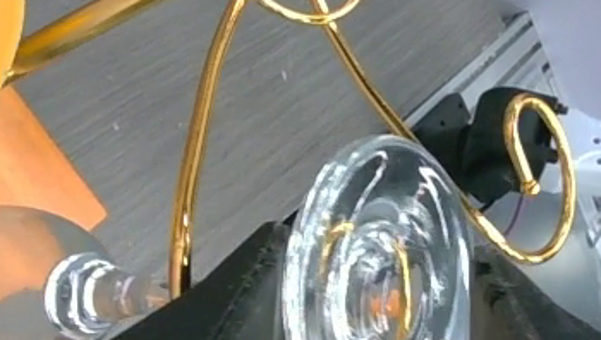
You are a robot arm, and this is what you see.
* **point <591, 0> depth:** 32.9 in.
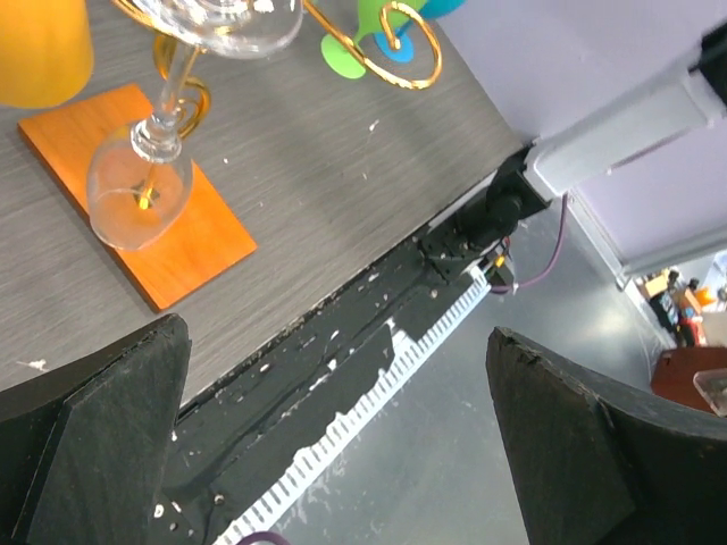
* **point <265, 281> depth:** 20.7 in.
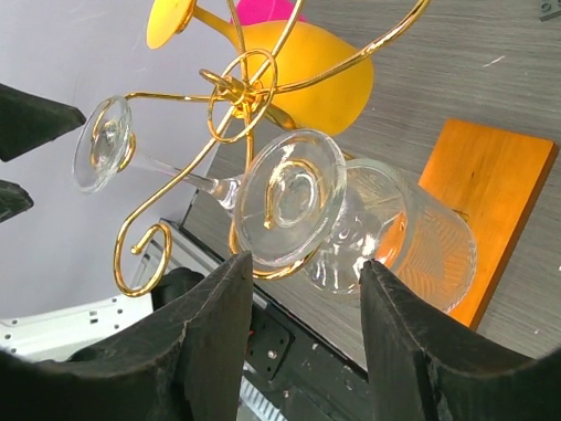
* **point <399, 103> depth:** 23.4 in.
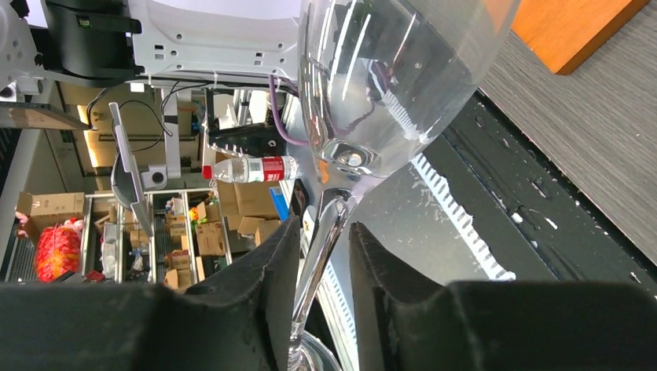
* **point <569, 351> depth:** 1.2 in.
